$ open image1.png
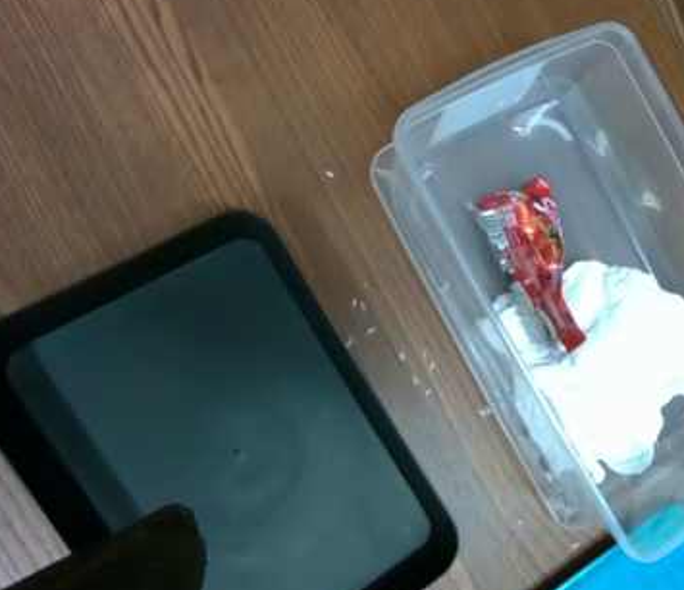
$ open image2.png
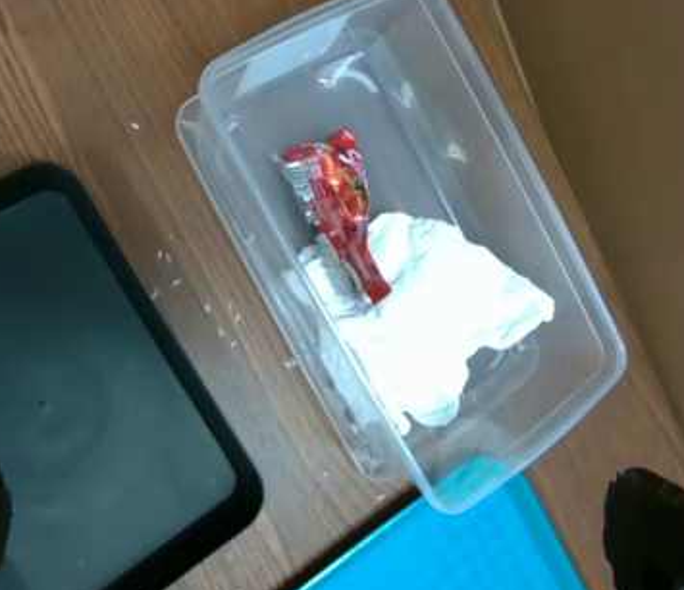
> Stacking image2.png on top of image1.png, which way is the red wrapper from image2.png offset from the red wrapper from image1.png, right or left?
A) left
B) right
A
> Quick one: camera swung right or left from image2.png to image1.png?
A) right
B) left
B
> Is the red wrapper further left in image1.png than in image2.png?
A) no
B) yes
A
